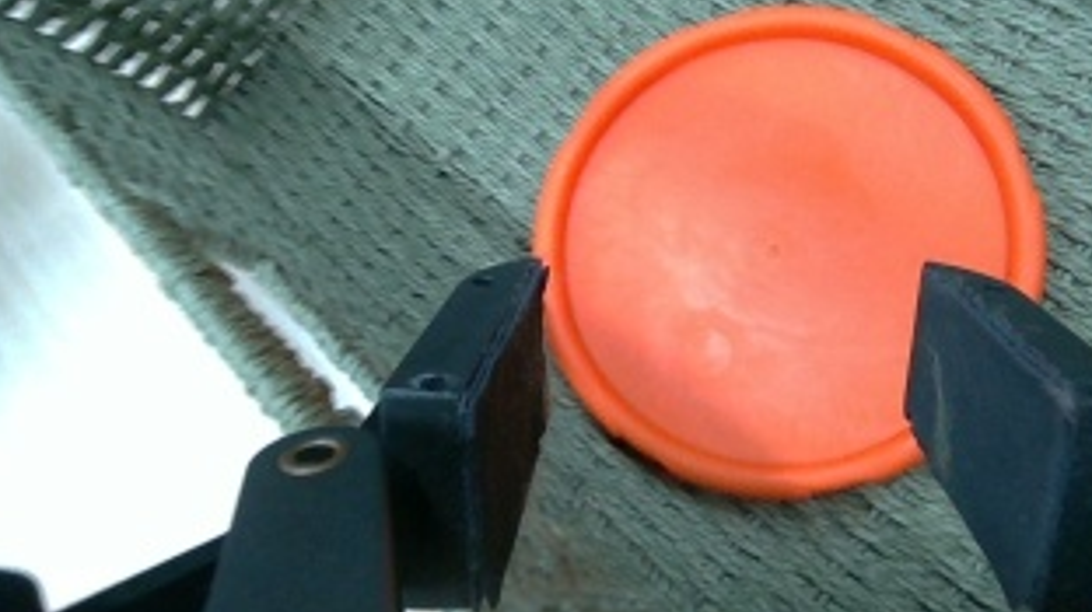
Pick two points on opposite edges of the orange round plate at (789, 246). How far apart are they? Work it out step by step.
True size: about 15.2 cm
Edges: (635, 446), (929, 42)
Size in pixels = sqrt((929 - 635)^2 + (446 - 42)^2) = 500 px
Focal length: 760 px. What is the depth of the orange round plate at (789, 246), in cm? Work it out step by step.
Depth = focal length * true size / size in pixels = 760 * 15.2 / 500 = 23.1 cm
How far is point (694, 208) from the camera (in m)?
0.25
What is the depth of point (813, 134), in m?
0.24
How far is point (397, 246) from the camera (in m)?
0.29
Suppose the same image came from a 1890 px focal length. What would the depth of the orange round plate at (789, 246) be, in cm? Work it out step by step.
Depth = focal length * true size / size in pixels = 1890 * 15.2 / 500 = 57.5 cm
